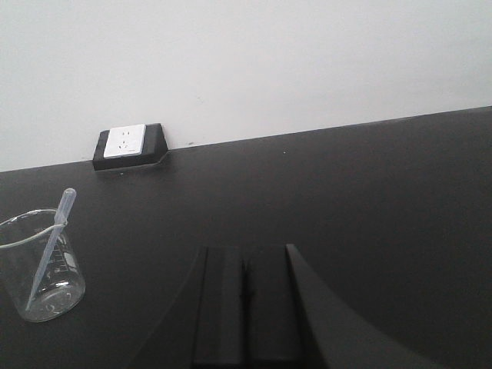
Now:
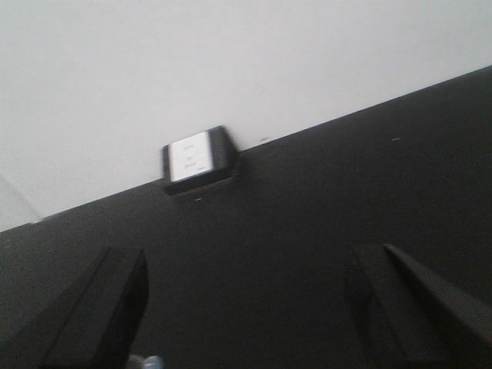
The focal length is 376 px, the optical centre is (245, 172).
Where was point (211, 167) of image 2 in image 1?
[139, 151]
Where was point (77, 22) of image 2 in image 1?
[62, 10]
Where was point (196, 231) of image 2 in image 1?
[116, 190]
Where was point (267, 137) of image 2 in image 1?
[194, 142]
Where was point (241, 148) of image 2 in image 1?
[169, 147]
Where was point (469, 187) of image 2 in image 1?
[319, 178]
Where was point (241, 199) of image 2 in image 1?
[160, 175]
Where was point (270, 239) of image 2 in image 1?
[176, 196]
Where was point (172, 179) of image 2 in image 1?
[104, 155]
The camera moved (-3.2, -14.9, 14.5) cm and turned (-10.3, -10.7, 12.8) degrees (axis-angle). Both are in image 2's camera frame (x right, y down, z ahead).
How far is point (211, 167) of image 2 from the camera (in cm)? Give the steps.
In image 1: (139, 151)
Lens distortion: small
Corrected for the turn = (139, 151) rotated by (10.3, 10.7, -12.8) degrees = (201, 100)
Parallax in y = 100 − 167 = -67 px
Pixels from centre = 100 − 172 = -72 px
Depth = (focal length × move down − pixels from centre × move ahead) ÷ parallax = (376 × (-14.9) − (-72) × 14.5) ÷ (-67) = (-5602.4 − (-1044)) ÷ (-67) = -4558.4 ÷ (-67) = 68.0 cm
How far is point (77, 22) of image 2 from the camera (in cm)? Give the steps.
In image 1: (62, 10)
Lens distortion: small
Corrected for the turn = (62, 10) rotated by (10.3, 10.7, -12.8) degrees = (93, -21)
Parallax in y = -21 − 22 = -43 px
Pixels from centre = -21 − 172 = -193 px
Depth = (focal length × move down − pixels from centre × move ahead) ÷ parallax = (376 × (-14.9) − (-193) × 14.5) ÷ (-43) = (-5602.4 − (-2798.5)) ÷ (-43) = -2803.9 ÷ (-43) = 65.2 cm
